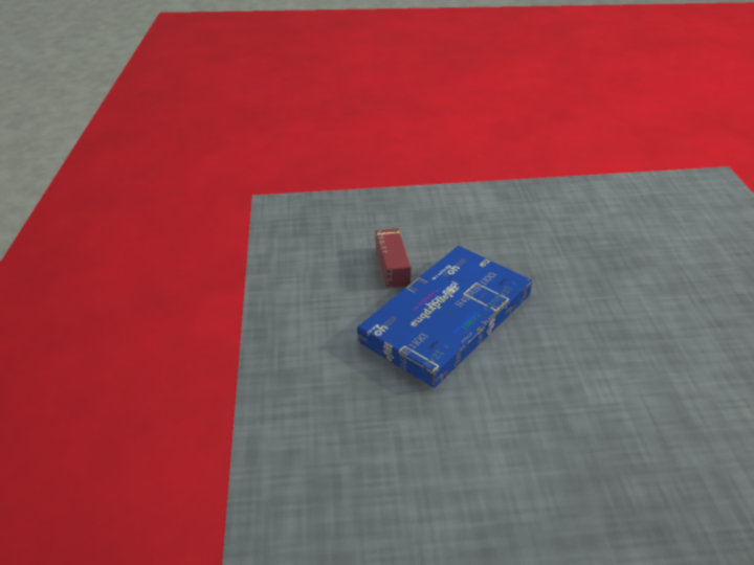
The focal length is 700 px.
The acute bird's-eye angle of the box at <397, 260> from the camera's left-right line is 81°.
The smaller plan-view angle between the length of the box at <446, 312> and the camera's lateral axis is 50°.
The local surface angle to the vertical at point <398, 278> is 0°.
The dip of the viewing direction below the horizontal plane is 40°.
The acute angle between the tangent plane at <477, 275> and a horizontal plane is 0°.
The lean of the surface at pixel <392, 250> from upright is 90°.
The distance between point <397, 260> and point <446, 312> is 6.4 centimeters.
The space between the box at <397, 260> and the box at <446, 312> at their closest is 0.9 centimeters.
